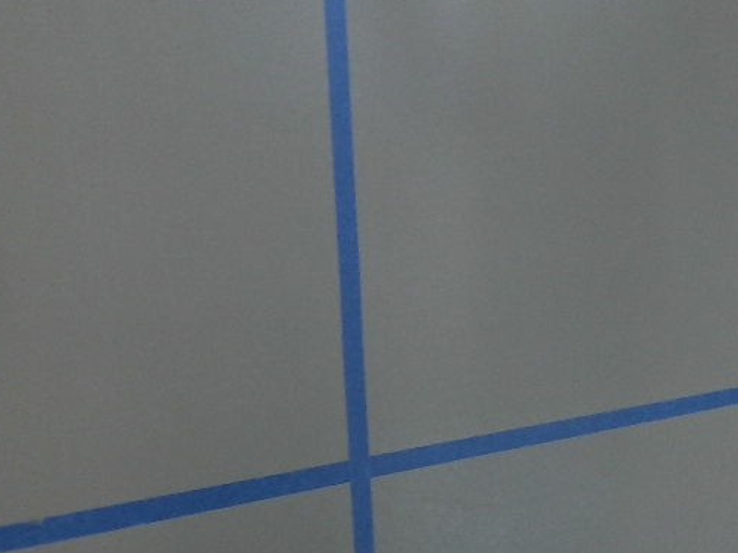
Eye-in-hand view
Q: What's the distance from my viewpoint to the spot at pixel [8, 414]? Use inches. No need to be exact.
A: 10
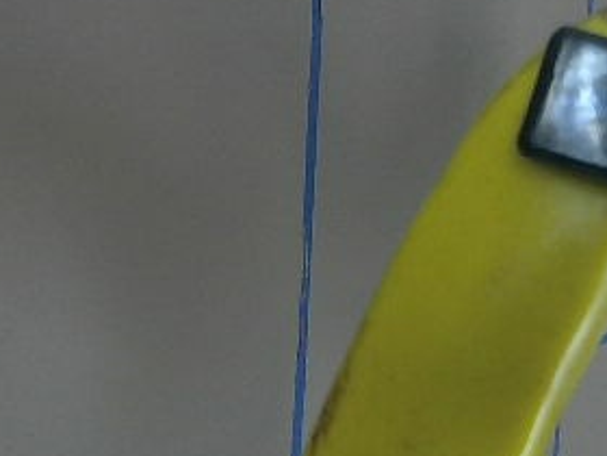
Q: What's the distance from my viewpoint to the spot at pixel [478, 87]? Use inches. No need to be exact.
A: 31
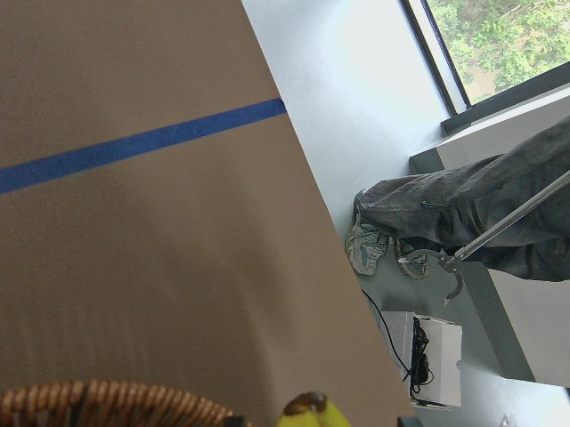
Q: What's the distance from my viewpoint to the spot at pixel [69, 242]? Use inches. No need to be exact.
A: 7
